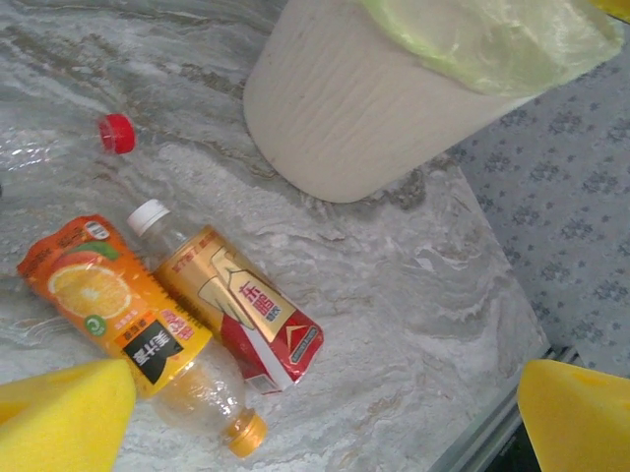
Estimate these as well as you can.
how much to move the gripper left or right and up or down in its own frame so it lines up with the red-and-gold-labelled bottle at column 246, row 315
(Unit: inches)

2.3 left / 4.2 down

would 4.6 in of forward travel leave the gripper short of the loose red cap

yes

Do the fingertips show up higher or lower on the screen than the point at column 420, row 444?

higher

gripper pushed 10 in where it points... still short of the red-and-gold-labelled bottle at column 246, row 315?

no

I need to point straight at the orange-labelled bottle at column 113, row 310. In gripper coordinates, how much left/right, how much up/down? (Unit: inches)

5.4 left / 3.1 down

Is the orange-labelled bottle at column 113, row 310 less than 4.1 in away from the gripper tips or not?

no

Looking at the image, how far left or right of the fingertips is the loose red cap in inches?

6.6 left

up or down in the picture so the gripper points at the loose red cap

up

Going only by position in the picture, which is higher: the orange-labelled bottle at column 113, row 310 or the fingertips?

the orange-labelled bottle at column 113, row 310

